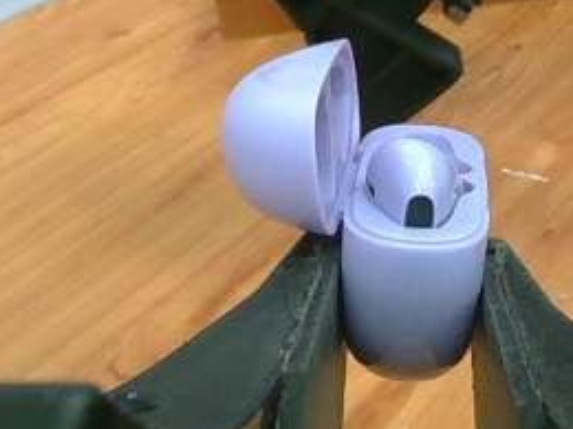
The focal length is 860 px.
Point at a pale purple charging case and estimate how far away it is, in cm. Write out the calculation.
Location: (292, 128)
Edge pixels: (284, 58), (473, 329)
Size in pixels = √((473 − 284)² + (329 − 58)²) = 330 px
True size ≈ 4.7 cm
Depth = focal length × true size / size in pixels = 860 × 4.7 / 330 = 12.2 cm
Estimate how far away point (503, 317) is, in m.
0.102
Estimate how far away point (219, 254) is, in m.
0.427
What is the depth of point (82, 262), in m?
0.426
